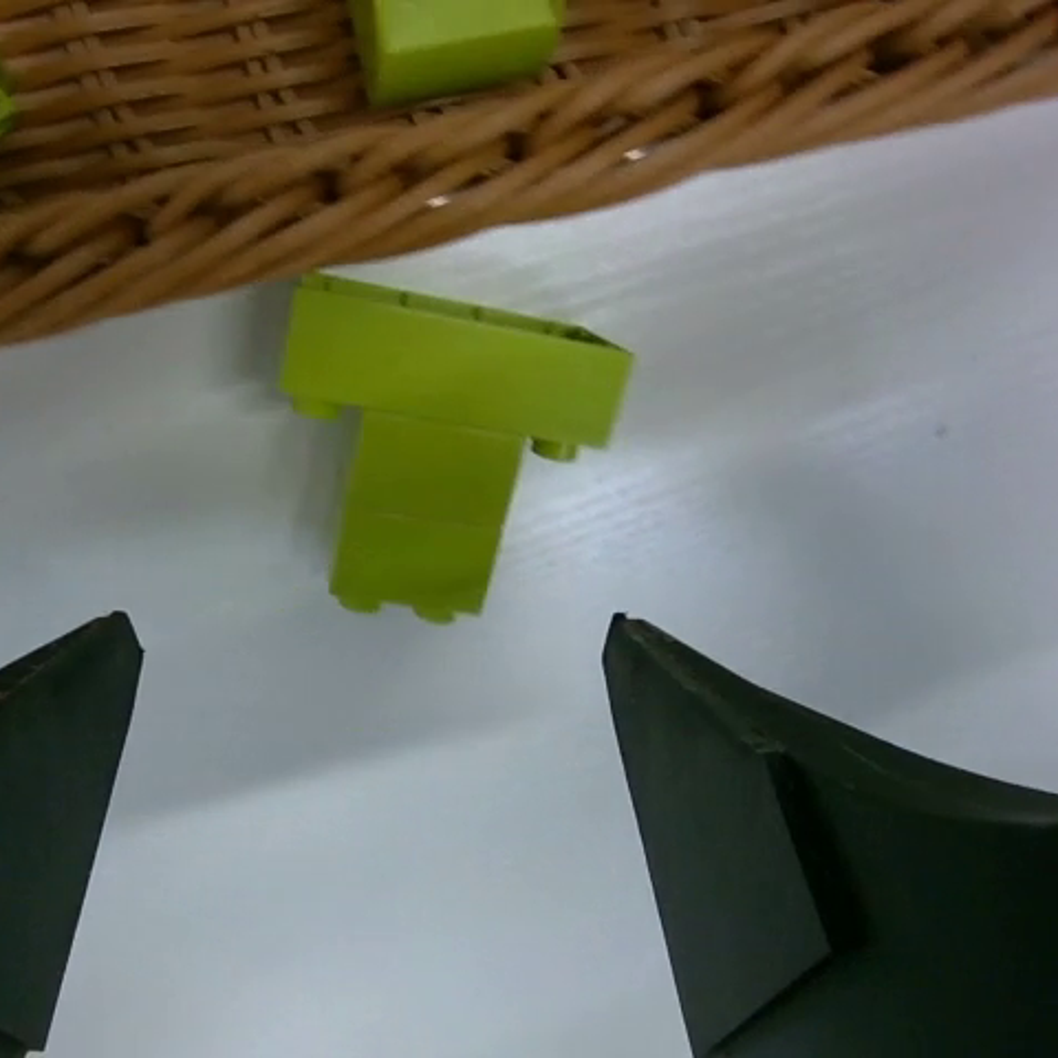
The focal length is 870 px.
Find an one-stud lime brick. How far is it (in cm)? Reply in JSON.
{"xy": [426, 49], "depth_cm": 13.6}
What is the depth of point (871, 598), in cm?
21.9
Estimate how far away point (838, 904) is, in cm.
7.1
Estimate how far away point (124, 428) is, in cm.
18.3
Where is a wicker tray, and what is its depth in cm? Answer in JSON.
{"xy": [289, 175], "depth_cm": 11.5}
